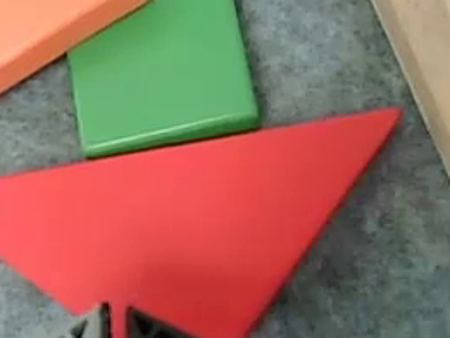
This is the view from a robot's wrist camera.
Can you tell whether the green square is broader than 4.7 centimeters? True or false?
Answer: False
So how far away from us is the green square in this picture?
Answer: Close to 16.0 centimeters.
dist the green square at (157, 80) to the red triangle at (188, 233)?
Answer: Close to 3.4 centimeters.
